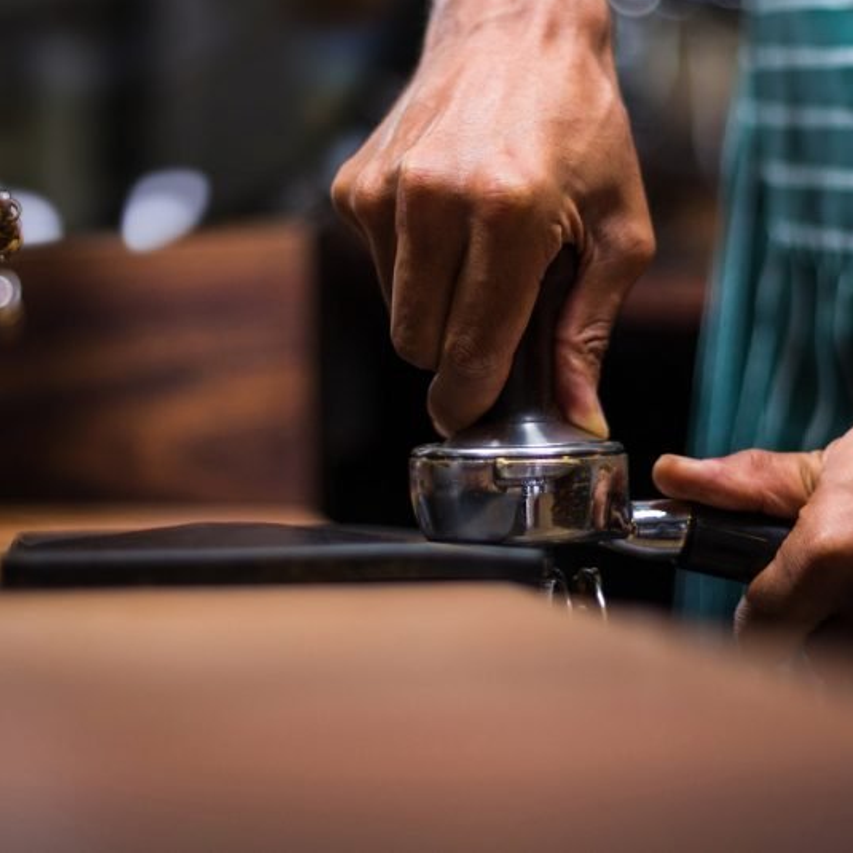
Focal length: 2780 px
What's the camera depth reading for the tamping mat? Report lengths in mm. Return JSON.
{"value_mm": 804}
